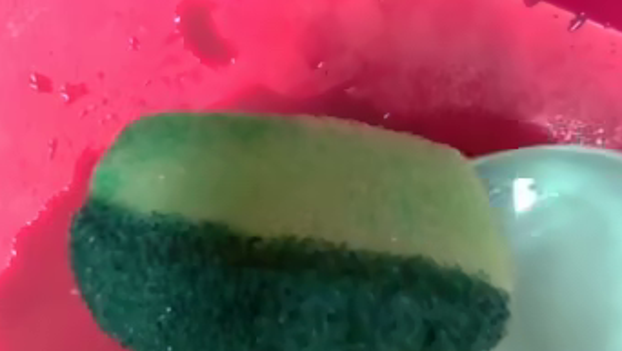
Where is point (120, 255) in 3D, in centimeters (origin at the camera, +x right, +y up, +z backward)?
(-2.4, -1.0, -7.2)

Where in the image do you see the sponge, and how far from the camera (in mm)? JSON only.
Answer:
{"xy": [284, 280], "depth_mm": 70}

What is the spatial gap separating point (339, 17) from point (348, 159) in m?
0.09

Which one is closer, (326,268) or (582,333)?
(326,268)

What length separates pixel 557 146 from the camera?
0.609 feet

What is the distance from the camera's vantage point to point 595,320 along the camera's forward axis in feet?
0.71

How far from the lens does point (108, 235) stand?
0.07 meters

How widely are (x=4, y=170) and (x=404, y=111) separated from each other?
4.35 inches

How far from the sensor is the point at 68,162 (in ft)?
0.49

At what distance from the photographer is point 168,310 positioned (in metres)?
0.07

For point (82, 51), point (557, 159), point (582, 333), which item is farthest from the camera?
point (582, 333)

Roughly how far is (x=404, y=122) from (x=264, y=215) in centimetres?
11.1

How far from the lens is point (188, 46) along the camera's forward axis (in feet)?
0.49

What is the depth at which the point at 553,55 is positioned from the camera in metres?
0.18

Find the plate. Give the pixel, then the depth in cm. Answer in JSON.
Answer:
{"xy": [584, 306], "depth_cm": 21.4}

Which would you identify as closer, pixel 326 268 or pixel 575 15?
pixel 326 268

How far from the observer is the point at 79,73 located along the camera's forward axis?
0.14 metres

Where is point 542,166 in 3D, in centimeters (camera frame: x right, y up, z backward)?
(7.0, 0.2, -18.7)
